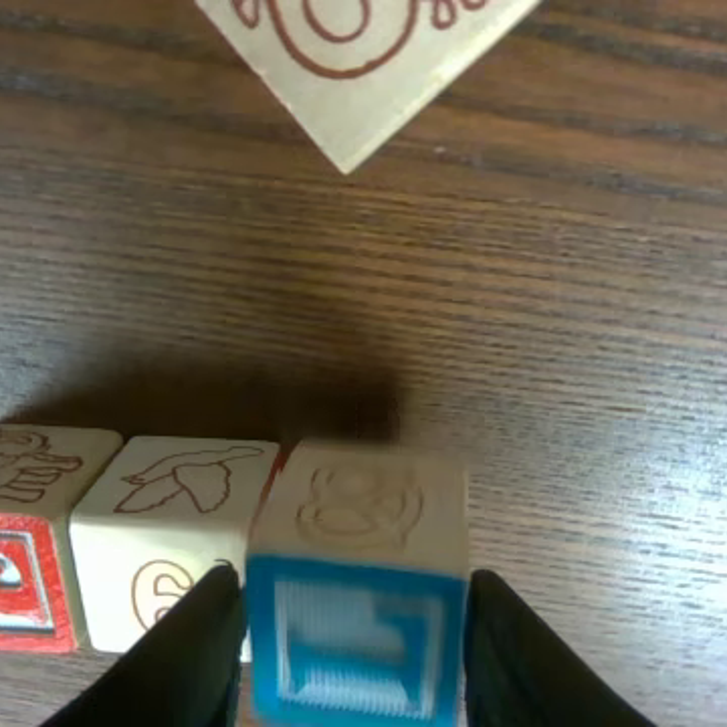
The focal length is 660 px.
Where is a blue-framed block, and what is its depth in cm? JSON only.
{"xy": [352, 625], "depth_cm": 8.9}
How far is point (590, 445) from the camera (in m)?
0.126
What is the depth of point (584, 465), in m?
0.128
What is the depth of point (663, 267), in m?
0.112
